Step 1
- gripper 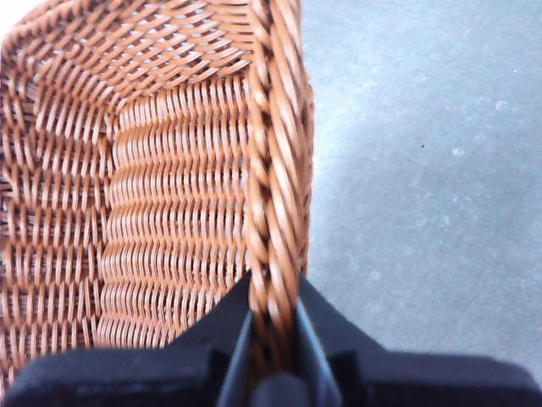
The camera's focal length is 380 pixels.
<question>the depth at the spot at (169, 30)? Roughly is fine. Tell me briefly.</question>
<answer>Estimated at 18 cm.</answer>
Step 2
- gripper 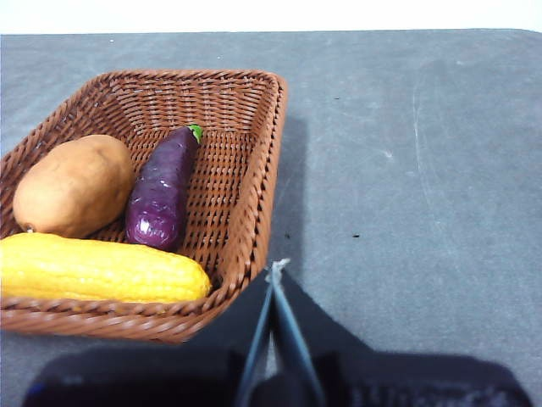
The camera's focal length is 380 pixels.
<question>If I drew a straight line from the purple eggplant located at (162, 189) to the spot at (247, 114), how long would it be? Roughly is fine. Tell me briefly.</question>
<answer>The distance is about 16 cm.</answer>
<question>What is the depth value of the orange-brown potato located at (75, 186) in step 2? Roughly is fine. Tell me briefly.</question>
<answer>24 cm or so.</answer>
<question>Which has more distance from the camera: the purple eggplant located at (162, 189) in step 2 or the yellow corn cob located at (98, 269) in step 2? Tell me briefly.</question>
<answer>The purple eggplant lies farther out.</answer>
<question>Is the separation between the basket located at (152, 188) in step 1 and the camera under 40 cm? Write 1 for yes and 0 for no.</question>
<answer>1</answer>
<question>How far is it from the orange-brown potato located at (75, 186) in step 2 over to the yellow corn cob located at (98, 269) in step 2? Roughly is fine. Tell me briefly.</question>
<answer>Approximately 6 cm.</answer>
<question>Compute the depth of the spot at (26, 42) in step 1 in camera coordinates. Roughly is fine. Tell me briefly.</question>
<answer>Approximately 19 cm.</answer>
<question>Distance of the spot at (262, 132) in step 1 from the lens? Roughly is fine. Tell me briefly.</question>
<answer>It's about 10 cm away.</answer>
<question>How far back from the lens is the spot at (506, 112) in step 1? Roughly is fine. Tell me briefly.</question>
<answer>46 cm from the camera.</answer>
